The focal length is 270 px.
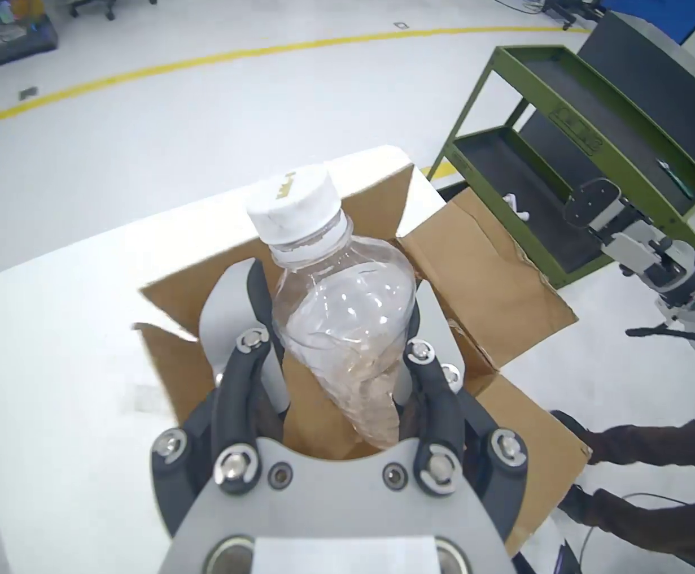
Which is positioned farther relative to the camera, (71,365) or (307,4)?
(307,4)

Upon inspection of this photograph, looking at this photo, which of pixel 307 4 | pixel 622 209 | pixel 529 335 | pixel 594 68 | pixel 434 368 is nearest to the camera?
pixel 434 368

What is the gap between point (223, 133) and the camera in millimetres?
1508

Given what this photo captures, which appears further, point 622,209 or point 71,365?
point 71,365

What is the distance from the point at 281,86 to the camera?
1776 mm

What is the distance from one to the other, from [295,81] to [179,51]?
89.0 centimetres

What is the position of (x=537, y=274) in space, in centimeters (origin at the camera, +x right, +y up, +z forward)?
(24.8, 1.6, 34.9)

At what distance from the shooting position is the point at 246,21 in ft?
6.83

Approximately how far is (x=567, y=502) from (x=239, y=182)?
6.463ft

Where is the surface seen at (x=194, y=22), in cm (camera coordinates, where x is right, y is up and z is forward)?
(-122.9, 212.4, 197.0)

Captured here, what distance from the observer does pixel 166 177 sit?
1315 mm

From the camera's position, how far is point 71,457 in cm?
34.6

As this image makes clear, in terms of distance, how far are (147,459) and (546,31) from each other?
5.09m

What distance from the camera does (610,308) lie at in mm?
1402

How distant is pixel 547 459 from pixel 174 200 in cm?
156.1

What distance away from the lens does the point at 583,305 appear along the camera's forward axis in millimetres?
1386

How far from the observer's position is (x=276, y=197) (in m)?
0.09
